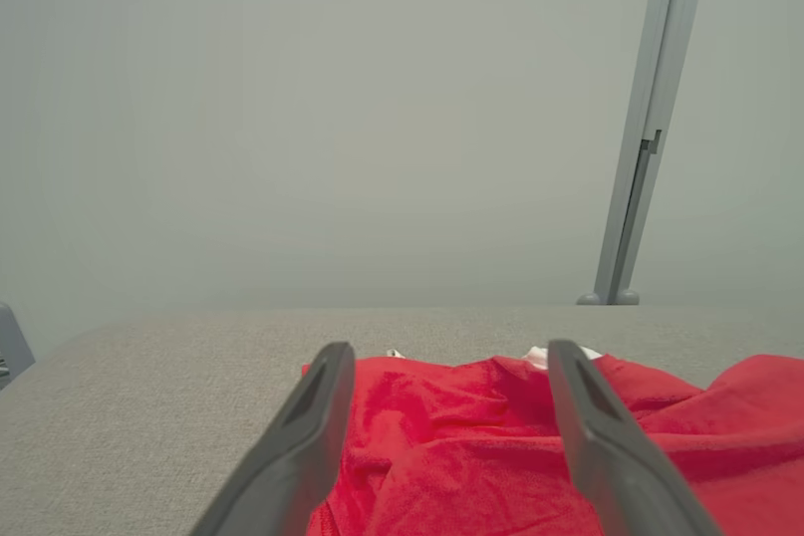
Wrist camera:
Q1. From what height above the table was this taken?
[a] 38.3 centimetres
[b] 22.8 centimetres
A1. [b]

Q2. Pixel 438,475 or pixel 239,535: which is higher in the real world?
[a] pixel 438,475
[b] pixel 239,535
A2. [b]

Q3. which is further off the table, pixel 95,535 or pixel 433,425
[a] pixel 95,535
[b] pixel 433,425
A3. [b]

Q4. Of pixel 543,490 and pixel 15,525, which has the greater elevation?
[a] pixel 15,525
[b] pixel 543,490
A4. [b]

